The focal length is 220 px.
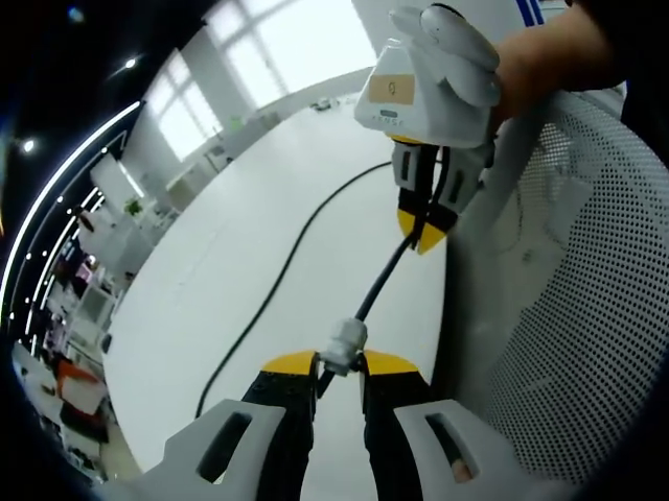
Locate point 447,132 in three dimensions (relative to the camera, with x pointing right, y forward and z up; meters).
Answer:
(0.046, 0.074, 0.050)

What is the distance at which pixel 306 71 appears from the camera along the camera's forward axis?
1.881 meters

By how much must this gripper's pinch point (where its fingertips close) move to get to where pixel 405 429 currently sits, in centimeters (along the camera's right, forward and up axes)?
(1.5, -7.2, 1.0)

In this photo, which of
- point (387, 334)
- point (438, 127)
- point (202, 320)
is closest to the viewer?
point (438, 127)

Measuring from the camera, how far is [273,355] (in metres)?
0.265

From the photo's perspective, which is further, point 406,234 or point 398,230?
point 398,230

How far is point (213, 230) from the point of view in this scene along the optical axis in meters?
0.607

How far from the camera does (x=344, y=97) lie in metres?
1.464

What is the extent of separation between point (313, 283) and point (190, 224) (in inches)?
28.58

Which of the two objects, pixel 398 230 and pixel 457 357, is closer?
pixel 457 357

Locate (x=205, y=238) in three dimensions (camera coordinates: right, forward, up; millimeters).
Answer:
(-408, 593, 44)

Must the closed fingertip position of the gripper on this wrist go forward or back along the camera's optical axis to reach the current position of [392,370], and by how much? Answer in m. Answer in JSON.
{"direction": "back", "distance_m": 0.032}

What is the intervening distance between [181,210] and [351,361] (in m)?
3.287

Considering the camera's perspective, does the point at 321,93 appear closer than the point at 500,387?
No

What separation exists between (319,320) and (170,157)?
15.533ft

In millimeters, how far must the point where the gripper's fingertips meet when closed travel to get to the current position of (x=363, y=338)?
15

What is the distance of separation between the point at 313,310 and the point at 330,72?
2.589 m

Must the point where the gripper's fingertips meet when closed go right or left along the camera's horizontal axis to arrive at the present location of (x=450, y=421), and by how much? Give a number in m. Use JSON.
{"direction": "right", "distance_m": 0.029}

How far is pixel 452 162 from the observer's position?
0.131 metres

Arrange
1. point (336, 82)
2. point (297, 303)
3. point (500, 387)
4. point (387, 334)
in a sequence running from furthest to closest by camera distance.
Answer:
point (336, 82), point (297, 303), point (387, 334), point (500, 387)

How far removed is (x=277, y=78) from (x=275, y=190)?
96.40 inches

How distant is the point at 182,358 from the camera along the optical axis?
31.2 cm

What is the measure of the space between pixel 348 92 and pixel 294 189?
2.158 m

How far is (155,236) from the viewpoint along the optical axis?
217.7 cm

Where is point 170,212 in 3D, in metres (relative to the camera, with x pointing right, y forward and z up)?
(-2.131, 2.199, 0.516)

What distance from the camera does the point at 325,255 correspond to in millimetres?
356

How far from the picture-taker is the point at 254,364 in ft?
0.867
